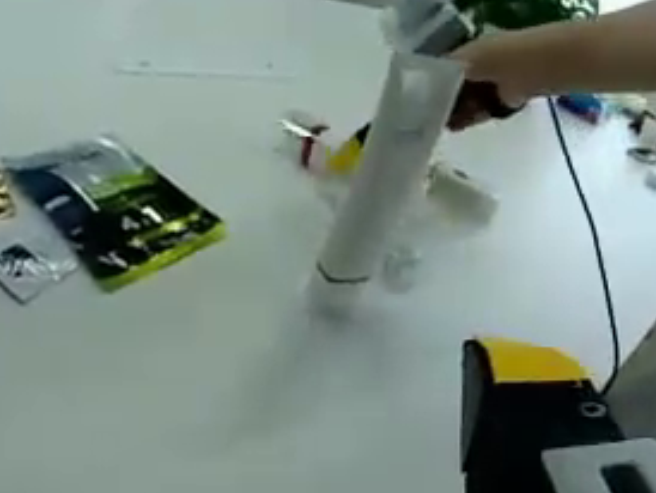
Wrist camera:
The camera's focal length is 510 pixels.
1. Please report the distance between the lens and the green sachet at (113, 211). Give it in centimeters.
35.6 cm
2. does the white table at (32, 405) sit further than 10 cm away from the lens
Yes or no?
yes
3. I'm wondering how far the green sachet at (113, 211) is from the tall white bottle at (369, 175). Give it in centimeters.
19.4 cm
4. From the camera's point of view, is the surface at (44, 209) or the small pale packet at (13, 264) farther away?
the surface at (44, 209)
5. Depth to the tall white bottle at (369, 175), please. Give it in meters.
0.299 m
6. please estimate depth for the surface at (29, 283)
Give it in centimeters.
28.1 cm
